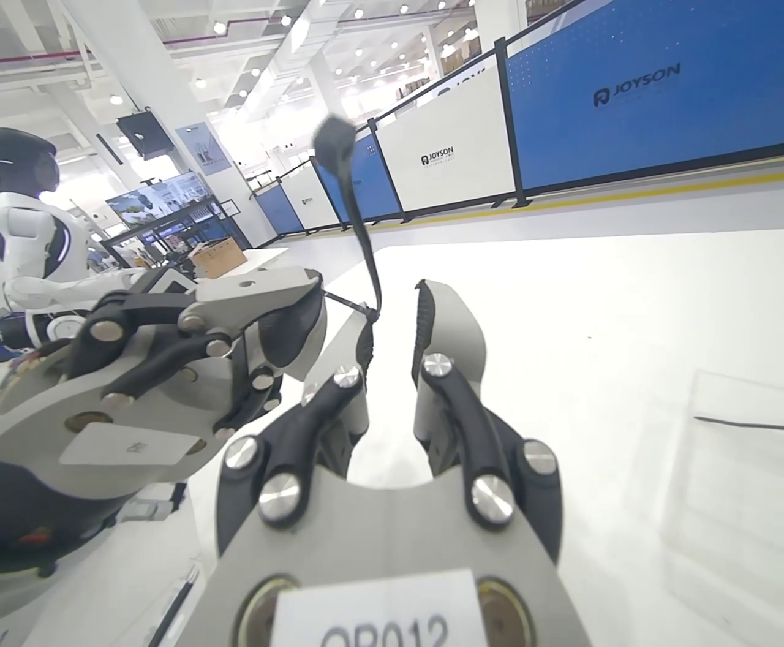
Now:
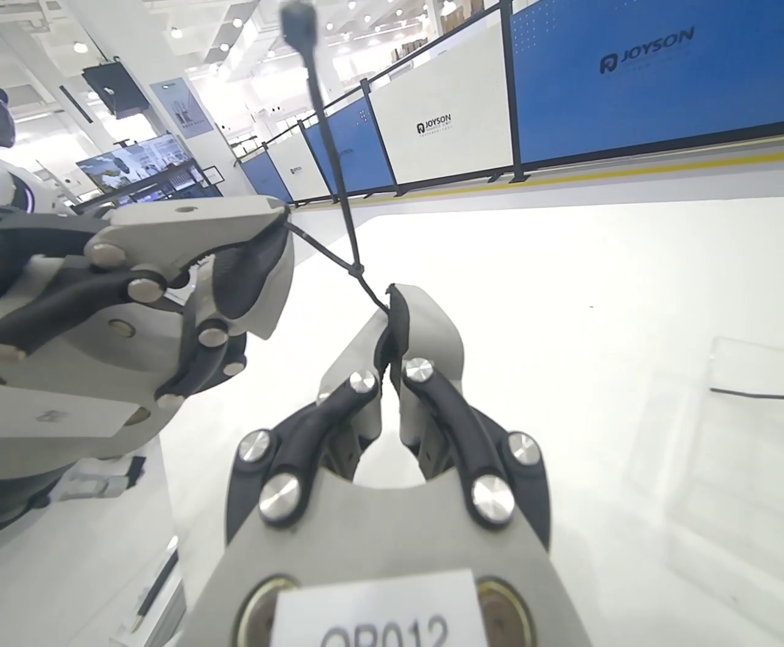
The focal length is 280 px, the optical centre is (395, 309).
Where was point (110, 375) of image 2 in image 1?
[183, 411]
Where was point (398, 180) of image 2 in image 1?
[404, 208]
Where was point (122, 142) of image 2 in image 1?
[148, 180]
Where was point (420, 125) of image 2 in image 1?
[424, 157]
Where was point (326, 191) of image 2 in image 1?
[335, 219]
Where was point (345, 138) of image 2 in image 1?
[354, 170]
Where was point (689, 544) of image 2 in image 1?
[681, 565]
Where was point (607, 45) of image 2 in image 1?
[599, 81]
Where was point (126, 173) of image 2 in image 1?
[150, 208]
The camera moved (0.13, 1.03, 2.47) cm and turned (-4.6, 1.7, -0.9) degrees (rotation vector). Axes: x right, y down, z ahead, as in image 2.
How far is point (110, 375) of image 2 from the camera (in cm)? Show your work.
In image 1: (183, 411)
Lens distortion: too large to triangulate
Estimated depth ≈ 8.9 cm
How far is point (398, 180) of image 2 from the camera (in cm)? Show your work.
In image 1: (404, 208)
Lens distortion: small
With the camera's turn undone = (404, 208) rotated by (4.6, -1.7, 0.9) degrees = (398, 182)
Disparity in y = 182 - 180 = 2 px, too small to triangulate
Estimated depth ≈ 308.2 cm
